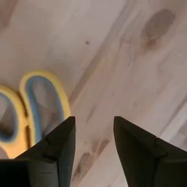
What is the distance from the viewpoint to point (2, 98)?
0.130 metres

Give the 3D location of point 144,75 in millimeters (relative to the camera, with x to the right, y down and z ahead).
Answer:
(40, -14, 137)

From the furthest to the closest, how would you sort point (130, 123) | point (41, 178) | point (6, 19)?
point (6, 19)
point (130, 123)
point (41, 178)

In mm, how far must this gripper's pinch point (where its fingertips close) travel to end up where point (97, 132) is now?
35

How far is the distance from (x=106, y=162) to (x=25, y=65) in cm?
10.6

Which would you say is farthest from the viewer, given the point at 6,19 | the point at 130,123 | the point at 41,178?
the point at 6,19

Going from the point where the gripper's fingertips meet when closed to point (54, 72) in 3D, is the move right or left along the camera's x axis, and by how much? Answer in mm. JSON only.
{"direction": "left", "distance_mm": 33}

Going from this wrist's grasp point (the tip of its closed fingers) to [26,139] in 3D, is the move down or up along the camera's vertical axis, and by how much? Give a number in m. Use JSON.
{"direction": "down", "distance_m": 0.018}

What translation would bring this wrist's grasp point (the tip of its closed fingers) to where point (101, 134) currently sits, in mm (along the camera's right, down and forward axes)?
(4, 15, 32)

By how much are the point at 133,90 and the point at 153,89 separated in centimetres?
1.7

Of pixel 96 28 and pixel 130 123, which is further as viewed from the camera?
pixel 96 28

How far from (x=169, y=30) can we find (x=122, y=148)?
0.098 meters

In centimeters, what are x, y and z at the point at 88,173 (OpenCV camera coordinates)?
(-0.4, 7.0, 14.7)

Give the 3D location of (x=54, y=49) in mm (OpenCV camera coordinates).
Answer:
(-30, -34, 127)

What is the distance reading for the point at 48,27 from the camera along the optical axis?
124 millimetres

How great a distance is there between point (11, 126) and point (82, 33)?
3.73 inches

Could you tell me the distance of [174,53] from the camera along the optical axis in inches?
5.37

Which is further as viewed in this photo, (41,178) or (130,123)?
(130,123)

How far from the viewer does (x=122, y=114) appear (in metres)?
0.141

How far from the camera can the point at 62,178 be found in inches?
2.53

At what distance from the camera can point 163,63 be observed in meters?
0.137

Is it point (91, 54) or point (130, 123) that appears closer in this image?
point (130, 123)

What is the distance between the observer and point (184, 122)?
0.147 meters

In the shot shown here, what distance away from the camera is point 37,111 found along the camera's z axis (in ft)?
0.434

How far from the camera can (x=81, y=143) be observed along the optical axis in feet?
0.465

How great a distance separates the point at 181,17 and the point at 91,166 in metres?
0.140
